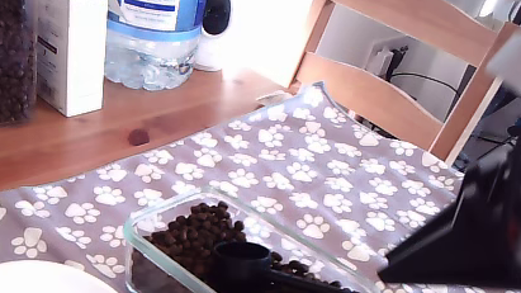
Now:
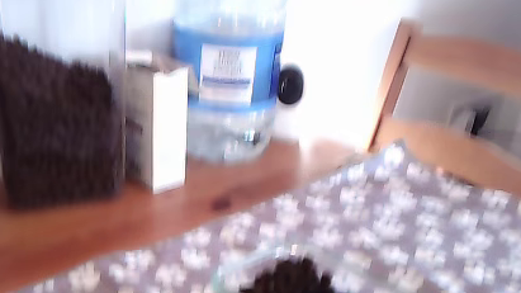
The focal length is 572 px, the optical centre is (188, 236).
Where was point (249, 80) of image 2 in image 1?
[173, 7]
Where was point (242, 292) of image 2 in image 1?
[155, 238]
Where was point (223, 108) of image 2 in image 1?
[145, 34]
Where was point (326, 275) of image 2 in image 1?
[238, 223]
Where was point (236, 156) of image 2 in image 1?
[157, 85]
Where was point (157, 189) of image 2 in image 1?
[71, 116]
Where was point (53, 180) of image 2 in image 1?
out of view
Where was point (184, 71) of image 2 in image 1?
out of view
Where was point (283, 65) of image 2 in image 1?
out of view
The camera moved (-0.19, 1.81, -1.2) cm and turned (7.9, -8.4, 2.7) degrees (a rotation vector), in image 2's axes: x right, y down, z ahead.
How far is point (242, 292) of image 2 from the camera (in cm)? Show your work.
Same point in image 1: (155, 238)
Lens distortion: small
With the camera's turn undone = (155, 238) rotated by (-7.9, 8.4, -2.7) degrees = (241, 317)
Parallax in y = 317 - 292 = 25 px
Pixels from centre = 317 - 236 = 81 px
Depth = (focal length * move down - pixels from centre * move ahead) / parallax = (572 * 1.81 - 81 * (-1.2)) / 25 = (1035.32 - (-97.2)) / 25 = 1132.52 / 25 = 45.3 cm
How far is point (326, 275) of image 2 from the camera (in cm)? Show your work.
Same point in image 1: (238, 223)
Lens distortion: small
With the camera's turn undone = (238, 223) rotated by (-7.9, 8.4, -2.7) degrees = (326, 298)
Parallax in y = 298 - 275 = 23 px
Pixels from centre = 298 - 236 = 62 px
Depth = (focal length * move down - pixels from centre * move ahead) / parallax = (572 * 1.81 - 62 * (-1.2)) / 23 = (1035.32 - (-74.4)) / 23 = 1109.72 / 23 = 48.2 cm
